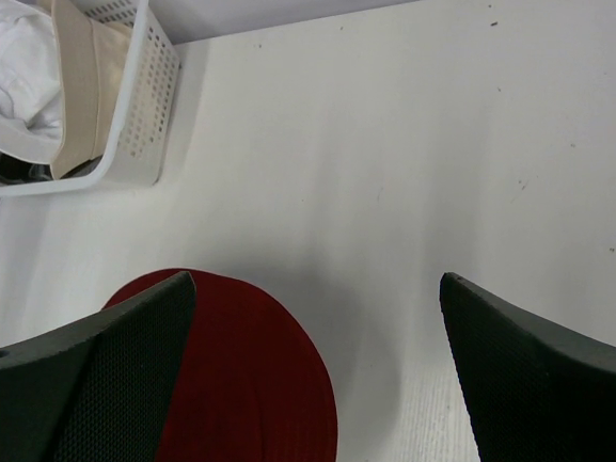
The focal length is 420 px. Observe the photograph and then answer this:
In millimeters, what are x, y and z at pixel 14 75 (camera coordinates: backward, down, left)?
(-562, -207, 390)

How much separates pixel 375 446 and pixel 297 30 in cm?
45.9

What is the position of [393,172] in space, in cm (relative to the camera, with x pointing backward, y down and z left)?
(-40.3, -5.7, -8.3)

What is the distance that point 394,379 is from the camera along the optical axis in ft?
1.17

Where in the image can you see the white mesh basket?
(152, 91)

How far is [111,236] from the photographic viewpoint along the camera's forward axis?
0.56 meters

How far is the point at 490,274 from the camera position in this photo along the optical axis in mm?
342

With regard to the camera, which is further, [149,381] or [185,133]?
[185,133]

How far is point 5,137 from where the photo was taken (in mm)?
547

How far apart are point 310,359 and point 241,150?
295 millimetres

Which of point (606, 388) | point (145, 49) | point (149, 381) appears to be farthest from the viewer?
point (145, 49)

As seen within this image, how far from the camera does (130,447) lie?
0.10 m

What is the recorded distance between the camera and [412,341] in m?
0.36

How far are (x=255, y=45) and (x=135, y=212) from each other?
0.27m

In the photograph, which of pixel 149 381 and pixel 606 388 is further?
pixel 149 381

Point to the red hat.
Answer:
(243, 389)

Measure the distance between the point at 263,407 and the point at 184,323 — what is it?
0.510 ft

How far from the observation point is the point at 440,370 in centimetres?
34.1

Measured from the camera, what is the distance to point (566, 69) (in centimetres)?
35.6
